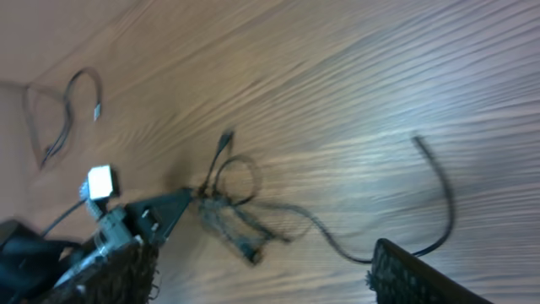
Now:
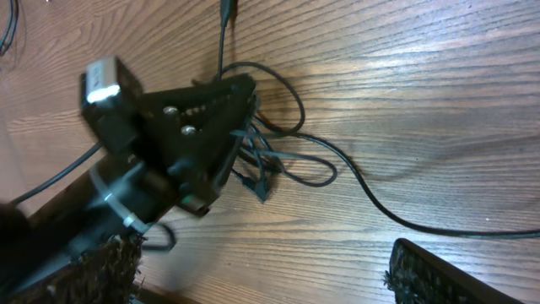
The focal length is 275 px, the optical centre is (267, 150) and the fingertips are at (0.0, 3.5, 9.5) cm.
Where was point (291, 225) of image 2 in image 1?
[278, 278]
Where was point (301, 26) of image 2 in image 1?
[274, 132]
